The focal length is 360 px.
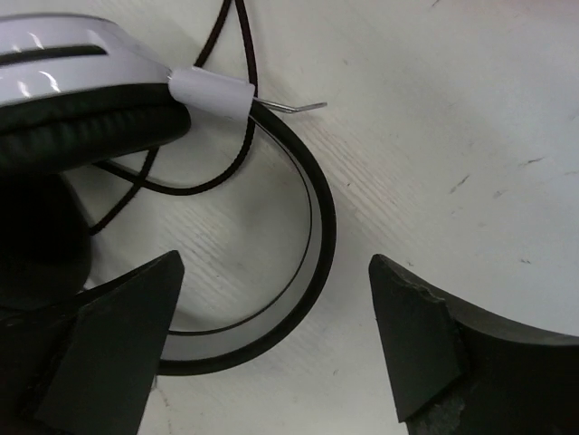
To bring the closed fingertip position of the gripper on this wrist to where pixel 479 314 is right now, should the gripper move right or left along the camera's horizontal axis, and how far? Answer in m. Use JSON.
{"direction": "right", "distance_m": 0.053}

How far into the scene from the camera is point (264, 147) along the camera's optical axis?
0.678 feet

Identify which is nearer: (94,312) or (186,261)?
(94,312)

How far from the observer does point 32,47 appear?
11.6 centimetres

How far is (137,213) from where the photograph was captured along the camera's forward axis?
214 mm

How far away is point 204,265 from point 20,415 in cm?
15.2

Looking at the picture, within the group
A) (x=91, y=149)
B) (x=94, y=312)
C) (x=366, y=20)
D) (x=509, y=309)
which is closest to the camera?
(x=94, y=312)

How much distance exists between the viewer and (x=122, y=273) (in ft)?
0.722

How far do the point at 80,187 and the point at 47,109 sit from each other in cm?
10.8

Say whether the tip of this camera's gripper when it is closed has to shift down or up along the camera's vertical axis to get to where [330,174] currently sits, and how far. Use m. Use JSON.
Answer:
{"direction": "up", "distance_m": 0.045}

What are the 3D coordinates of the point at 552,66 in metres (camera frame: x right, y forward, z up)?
(0.147, 0.196, 0.087)

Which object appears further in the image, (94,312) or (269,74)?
(269,74)

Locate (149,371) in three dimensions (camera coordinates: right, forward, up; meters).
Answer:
(-0.047, 0.118, -0.050)

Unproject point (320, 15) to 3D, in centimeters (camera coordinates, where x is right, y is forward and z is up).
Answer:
(1.7, 19.5, 11.5)

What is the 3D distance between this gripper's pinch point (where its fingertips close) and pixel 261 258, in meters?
0.068

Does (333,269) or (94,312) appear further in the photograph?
(333,269)

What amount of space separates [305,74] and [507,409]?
18.4cm

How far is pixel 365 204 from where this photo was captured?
210 mm

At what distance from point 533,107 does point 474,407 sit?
19.5 centimetres

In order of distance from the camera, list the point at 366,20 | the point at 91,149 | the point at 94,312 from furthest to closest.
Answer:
the point at 366,20 → the point at 91,149 → the point at 94,312

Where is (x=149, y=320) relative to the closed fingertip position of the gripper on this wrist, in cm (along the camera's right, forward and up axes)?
(-4.0, -3.3, -1.6)

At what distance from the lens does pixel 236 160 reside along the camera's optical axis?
0.676 ft

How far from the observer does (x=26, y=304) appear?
0.180 metres

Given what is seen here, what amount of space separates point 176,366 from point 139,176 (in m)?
0.111

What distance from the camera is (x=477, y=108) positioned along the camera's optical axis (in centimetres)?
20.0

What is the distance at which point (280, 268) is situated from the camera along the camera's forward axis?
0.217 meters
